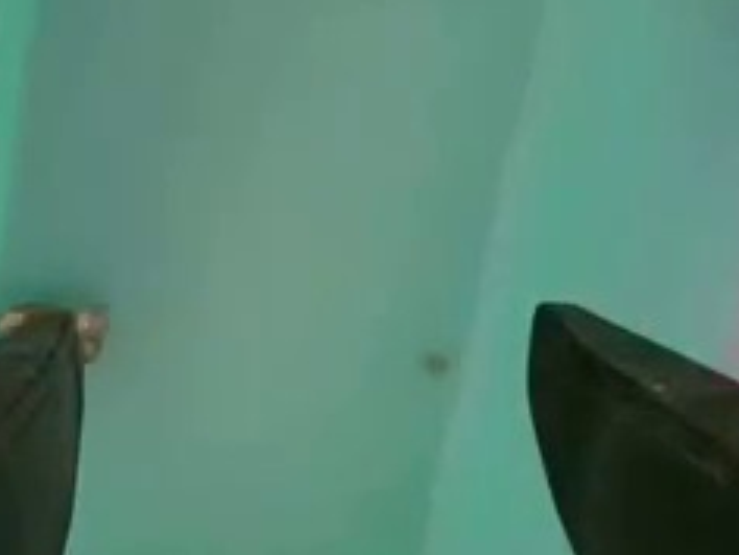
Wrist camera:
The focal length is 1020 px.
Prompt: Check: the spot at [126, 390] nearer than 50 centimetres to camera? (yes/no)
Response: Yes

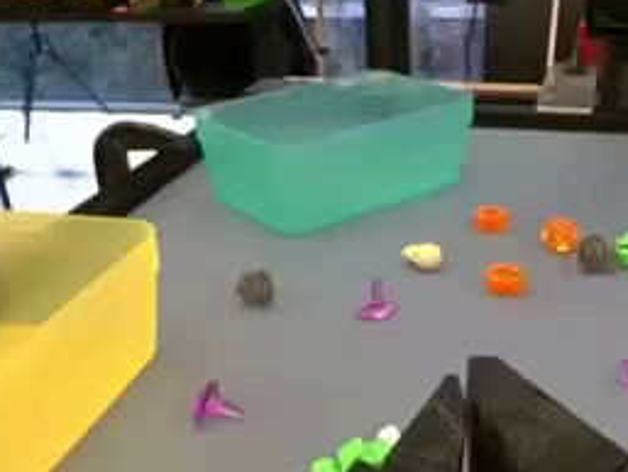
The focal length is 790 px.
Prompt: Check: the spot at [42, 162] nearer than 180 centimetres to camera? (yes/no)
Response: No

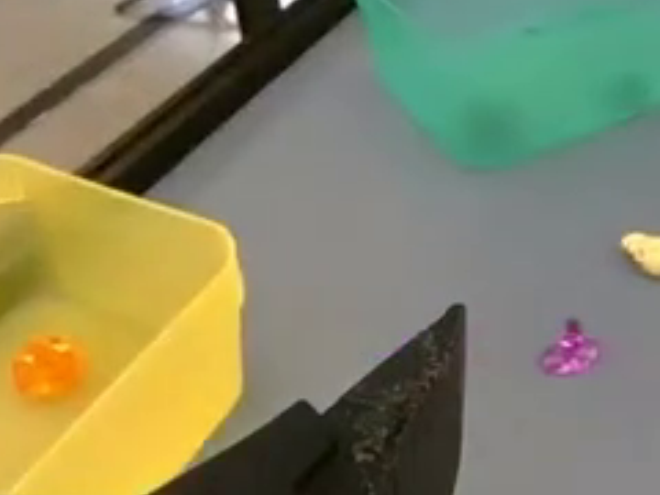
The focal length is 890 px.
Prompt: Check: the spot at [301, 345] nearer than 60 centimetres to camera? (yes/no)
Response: Yes

